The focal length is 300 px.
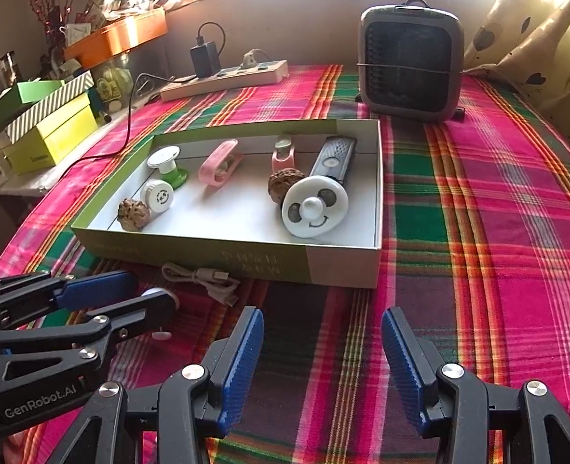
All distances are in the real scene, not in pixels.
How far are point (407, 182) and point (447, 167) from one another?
4.7 centimetres

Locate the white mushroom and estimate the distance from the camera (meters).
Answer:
[174,299], 0.155 meters

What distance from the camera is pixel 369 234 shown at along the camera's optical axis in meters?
0.189

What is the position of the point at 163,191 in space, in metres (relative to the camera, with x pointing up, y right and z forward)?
(0.035, -0.105, 0.239)

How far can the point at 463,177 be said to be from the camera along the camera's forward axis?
0.718 feet

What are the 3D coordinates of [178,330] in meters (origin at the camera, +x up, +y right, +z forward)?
(-0.058, -0.066, 0.166)

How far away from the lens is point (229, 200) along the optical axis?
0.792 ft

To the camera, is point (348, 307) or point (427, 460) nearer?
point (427, 460)

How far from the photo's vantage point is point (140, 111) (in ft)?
1.743

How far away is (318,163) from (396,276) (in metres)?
0.103

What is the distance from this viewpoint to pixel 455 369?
0.219 ft

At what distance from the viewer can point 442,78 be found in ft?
0.803

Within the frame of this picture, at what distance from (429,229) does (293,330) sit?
114mm

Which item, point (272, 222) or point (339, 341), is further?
point (272, 222)

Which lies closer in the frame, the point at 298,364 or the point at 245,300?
the point at 298,364

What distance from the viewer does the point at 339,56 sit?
21.71 inches

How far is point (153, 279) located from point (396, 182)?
0.201 meters

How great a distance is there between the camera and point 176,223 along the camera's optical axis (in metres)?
0.233
